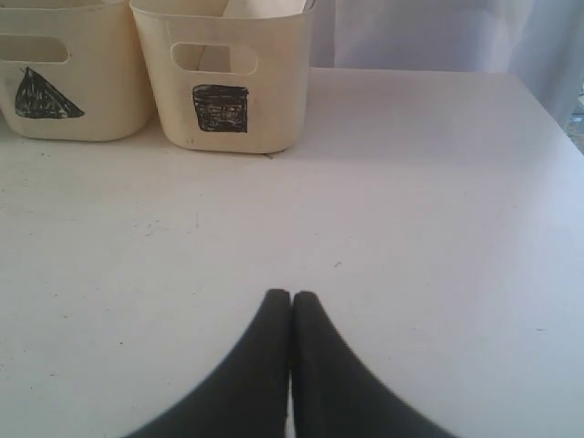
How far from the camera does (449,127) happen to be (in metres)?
0.527

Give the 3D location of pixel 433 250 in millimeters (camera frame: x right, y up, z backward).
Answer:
(112, -42, -355)

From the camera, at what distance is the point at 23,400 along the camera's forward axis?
262mm

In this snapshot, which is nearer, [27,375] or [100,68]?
[27,375]

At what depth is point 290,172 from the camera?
0.454 meters

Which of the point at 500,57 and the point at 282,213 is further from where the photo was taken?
the point at 500,57

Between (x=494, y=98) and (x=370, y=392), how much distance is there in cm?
59.8

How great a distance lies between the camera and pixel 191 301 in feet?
1.045

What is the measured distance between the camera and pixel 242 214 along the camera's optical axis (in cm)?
39.8

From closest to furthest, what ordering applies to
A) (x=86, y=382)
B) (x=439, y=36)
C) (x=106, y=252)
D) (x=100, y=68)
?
(x=86, y=382) → (x=106, y=252) → (x=100, y=68) → (x=439, y=36)

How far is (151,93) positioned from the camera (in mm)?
512

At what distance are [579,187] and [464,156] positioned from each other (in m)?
0.105

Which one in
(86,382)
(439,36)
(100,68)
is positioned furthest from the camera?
(439,36)

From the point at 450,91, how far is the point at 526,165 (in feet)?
0.634

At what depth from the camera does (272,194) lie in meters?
0.423

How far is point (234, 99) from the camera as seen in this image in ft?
1.445

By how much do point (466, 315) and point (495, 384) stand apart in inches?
1.97

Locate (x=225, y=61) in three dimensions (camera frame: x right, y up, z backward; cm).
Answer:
(-6.6, 13.7, -45.6)

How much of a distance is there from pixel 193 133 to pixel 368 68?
39.6 centimetres

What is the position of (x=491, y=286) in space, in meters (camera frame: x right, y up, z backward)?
(0.143, -0.064, -0.322)

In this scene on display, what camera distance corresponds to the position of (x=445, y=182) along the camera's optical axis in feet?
1.421

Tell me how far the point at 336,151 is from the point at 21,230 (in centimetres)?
30.6

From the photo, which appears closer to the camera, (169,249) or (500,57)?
(169,249)
